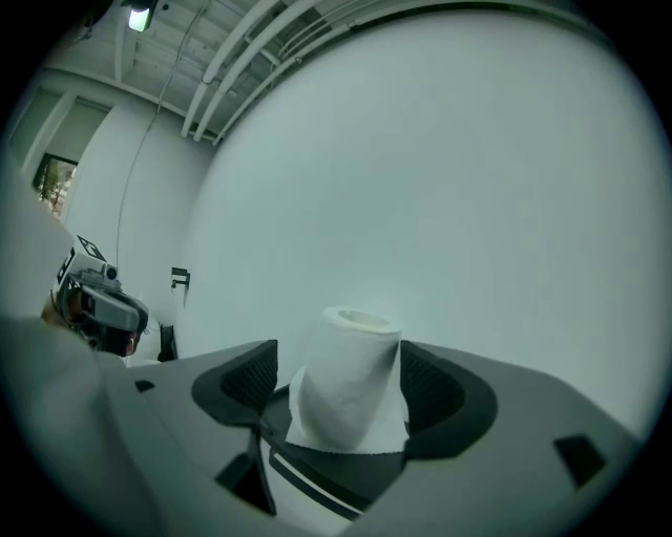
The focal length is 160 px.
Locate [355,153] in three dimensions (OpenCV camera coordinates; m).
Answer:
(0.029, -0.167, 0.205)

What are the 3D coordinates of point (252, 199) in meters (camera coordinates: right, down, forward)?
(-0.214, -0.170, 0.361)

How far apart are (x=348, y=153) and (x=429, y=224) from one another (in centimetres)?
16.8

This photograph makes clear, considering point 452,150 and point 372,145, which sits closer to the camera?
point 452,150

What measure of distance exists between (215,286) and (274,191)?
33.6 cm

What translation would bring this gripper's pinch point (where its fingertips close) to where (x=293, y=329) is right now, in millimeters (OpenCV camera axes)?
(-53, 36, 103)

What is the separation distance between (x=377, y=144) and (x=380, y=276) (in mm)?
185

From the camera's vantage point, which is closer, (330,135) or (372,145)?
(372,145)

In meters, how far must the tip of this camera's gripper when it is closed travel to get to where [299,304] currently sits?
0.11

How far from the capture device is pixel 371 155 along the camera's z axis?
0.621ft

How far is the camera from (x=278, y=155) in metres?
0.34

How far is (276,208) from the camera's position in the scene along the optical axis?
286 mm

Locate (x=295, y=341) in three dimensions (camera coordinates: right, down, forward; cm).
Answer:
(-5.6, 10.4, 20.4)

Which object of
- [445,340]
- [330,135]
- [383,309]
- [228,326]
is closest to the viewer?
[445,340]

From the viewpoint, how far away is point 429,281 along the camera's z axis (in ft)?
0.43

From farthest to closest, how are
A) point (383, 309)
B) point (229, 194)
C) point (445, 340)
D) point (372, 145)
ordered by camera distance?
point (229, 194) > point (372, 145) > point (383, 309) > point (445, 340)

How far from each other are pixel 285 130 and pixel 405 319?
1.777ft

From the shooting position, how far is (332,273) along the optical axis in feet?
0.62

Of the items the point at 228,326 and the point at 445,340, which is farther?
the point at 228,326

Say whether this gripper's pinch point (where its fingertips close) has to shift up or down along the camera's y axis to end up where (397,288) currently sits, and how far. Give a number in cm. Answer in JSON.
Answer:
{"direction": "up", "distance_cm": 3.1}

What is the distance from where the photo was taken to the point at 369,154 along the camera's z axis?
191 mm

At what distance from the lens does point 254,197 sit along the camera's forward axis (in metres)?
0.36

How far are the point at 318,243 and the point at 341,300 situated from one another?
0.08 meters

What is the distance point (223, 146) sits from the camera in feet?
3.83

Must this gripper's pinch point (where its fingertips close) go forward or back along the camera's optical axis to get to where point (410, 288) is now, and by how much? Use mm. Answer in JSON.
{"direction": "forward", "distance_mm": 34}

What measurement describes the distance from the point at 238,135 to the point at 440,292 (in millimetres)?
1367

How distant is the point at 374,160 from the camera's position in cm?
18.5
